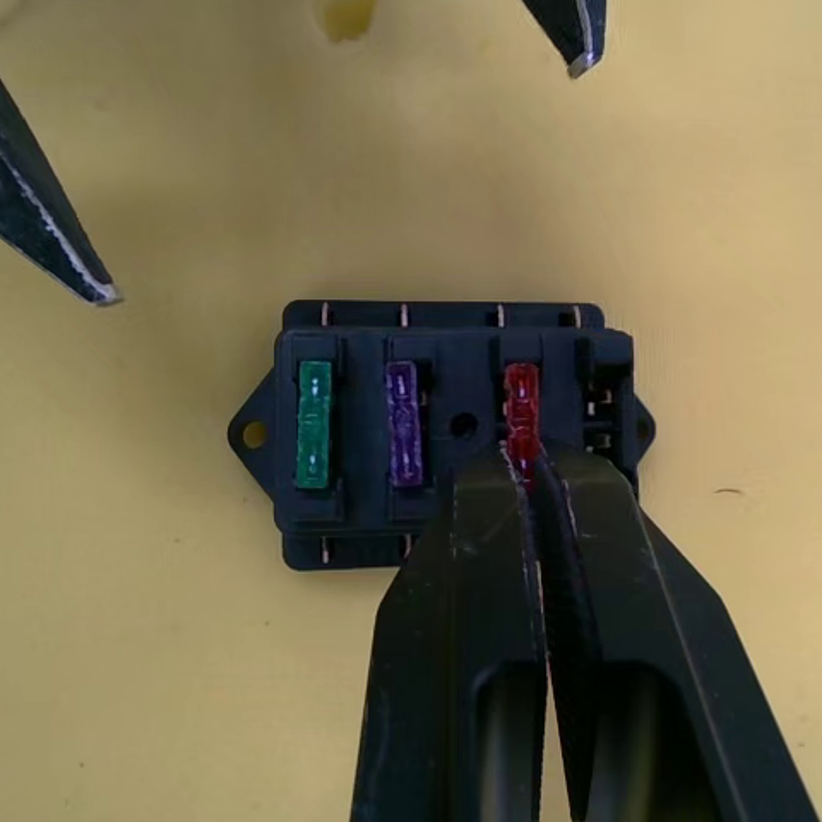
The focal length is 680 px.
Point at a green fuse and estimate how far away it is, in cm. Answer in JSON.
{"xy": [315, 375], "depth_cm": 11.3}
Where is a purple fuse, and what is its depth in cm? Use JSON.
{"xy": [406, 466], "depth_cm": 11.1}
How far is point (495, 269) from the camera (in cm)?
14.2
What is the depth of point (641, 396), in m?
0.143
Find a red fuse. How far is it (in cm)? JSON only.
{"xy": [521, 375], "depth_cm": 11.2}
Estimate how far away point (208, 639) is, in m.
0.126
